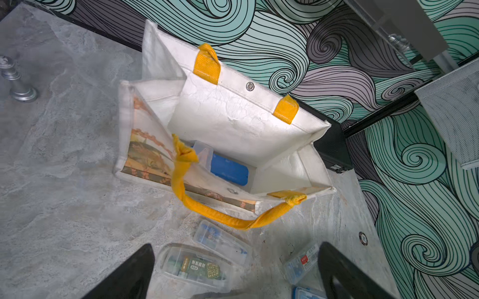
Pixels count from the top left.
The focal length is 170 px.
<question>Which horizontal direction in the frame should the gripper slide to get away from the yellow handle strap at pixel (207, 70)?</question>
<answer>right</answer>
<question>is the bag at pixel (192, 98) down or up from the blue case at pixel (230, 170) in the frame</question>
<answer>up</answer>
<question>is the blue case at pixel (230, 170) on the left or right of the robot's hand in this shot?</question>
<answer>left</answer>
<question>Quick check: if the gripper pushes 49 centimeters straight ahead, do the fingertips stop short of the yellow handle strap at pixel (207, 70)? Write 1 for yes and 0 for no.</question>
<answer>0</answer>
